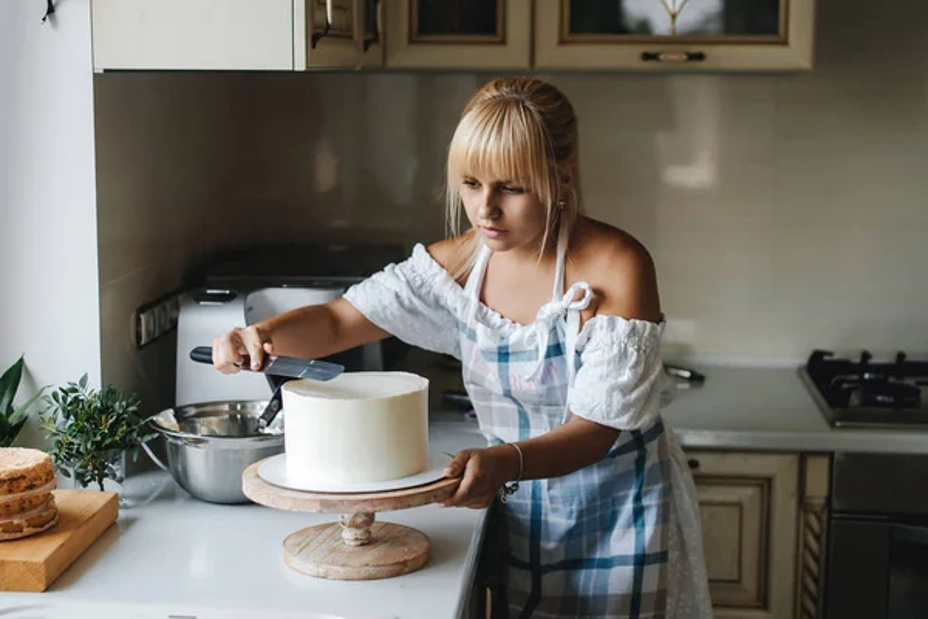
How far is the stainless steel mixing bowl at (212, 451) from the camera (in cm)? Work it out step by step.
Endpoints: (141, 446), (284, 446)
Physical span: about 20.6 cm
Span in pixels = 284 - 141 = 143 px
Focal length: about 1290 px
Distance from the camera = focal length * physical span / span in pixels = 1290 * 20.6 / 143 = 185.8 cm
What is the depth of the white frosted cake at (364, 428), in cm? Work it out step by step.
Endpoints: (283, 427), (428, 427)
Physical span: about 17.1 cm
Span in pixels = 428 - 283 = 145 px
Distance from the camera = focal length * physical span / span in pixels = 1290 * 17.1 / 145 = 152.1 cm
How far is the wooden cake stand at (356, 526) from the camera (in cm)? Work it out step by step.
Endpoints: (243, 472), (453, 493)
Physical span: about 26.1 cm
Span in pixels = sqrt((453 - 243)^2 + (493 - 472)^2) = 211 px
Distance from the camera = focal length * physical span / span in pixels = 1290 * 26.1 / 211 = 159.6 cm
